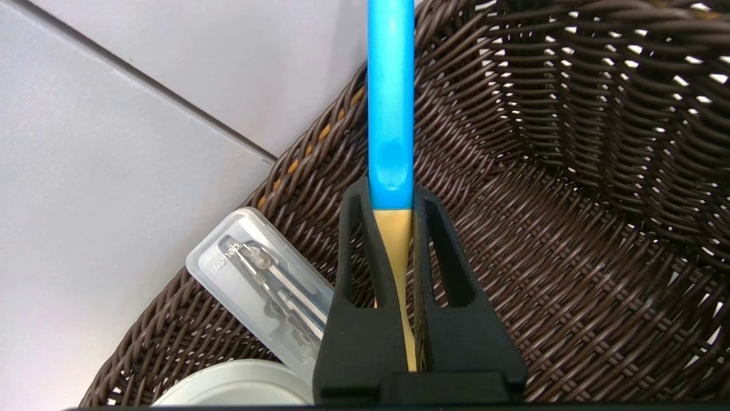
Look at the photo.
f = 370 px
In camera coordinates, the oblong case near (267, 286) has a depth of 15.2 cm.
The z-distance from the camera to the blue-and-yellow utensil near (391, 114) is 11.7 cm.
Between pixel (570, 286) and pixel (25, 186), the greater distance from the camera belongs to pixel (570, 286).
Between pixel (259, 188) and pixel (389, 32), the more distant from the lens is pixel (259, 188).
